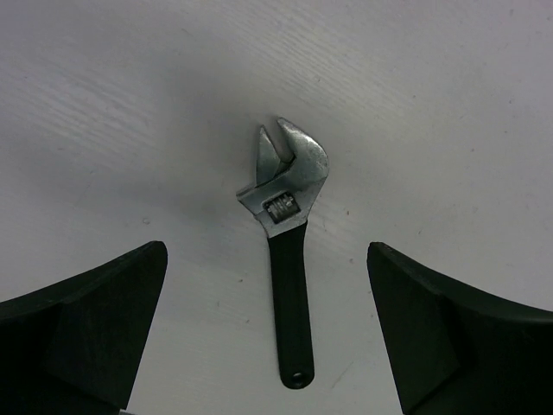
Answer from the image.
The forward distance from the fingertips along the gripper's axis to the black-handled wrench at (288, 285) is 10 mm.
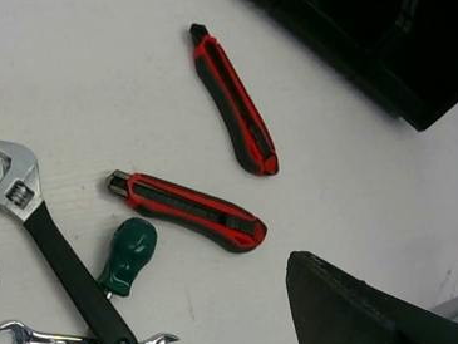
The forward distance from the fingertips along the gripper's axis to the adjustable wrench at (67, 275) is 103 mm.
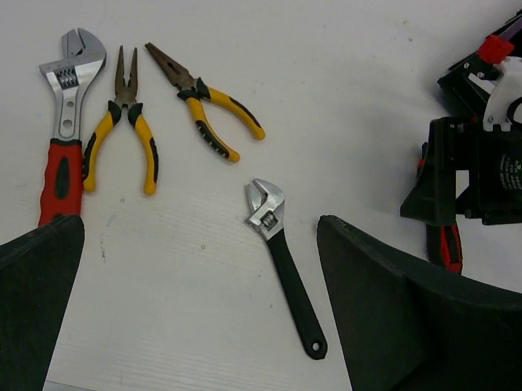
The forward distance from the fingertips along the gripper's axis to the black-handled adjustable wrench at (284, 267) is 101 mm.
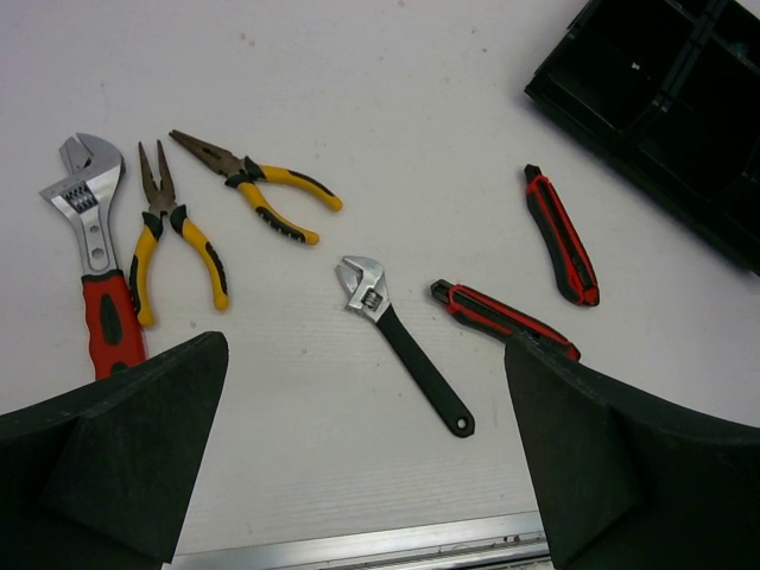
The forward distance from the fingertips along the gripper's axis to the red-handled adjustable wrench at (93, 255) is 171 mm.
